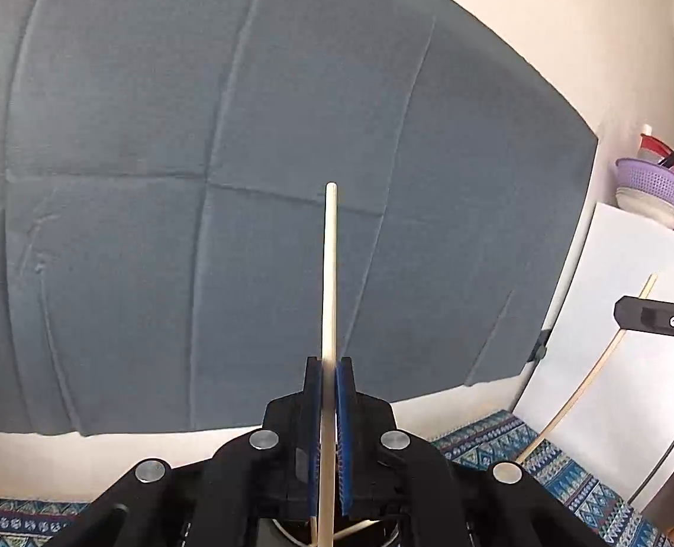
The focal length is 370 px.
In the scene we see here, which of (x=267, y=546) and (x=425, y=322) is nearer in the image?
(x=267, y=546)

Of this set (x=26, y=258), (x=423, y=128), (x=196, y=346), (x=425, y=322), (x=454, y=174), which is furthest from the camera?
(x=425, y=322)

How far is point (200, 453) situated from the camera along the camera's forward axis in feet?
1.34

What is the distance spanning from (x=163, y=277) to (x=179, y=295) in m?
0.03

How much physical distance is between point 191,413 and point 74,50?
41.3 cm

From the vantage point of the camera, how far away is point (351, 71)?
337mm

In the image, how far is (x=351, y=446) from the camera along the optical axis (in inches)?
2.97

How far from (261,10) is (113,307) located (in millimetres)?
318

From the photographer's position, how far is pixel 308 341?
439 millimetres

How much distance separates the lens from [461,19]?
37.2 cm

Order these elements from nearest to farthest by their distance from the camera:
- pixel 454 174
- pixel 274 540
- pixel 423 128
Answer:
1. pixel 274 540
2. pixel 423 128
3. pixel 454 174

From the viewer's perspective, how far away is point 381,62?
13.75 inches

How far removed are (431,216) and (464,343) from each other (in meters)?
0.28

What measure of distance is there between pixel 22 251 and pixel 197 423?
11.58 inches

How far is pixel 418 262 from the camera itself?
18.98 inches

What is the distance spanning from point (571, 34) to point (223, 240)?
0.74 m

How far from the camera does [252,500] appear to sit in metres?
0.06

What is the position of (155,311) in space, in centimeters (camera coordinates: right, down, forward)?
(-18.0, 3.8, 32.9)

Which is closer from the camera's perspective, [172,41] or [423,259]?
[172,41]

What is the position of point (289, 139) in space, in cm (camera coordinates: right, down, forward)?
(-4.6, -13.1, 33.5)

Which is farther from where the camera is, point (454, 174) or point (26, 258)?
point (454, 174)

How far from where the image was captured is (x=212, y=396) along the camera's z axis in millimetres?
403

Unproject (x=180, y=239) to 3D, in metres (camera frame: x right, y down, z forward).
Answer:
(-0.146, -0.032, 0.316)
